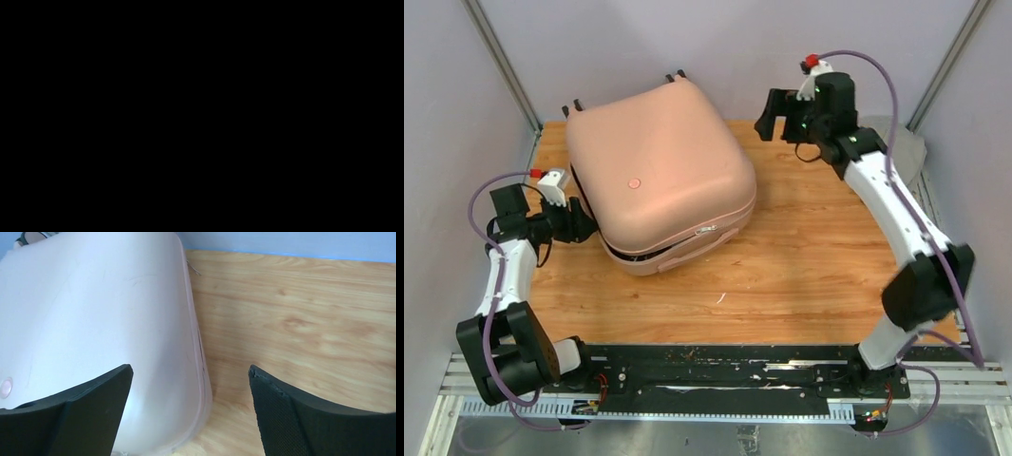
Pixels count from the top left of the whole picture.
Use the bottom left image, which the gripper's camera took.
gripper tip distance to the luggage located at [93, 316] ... 185 mm
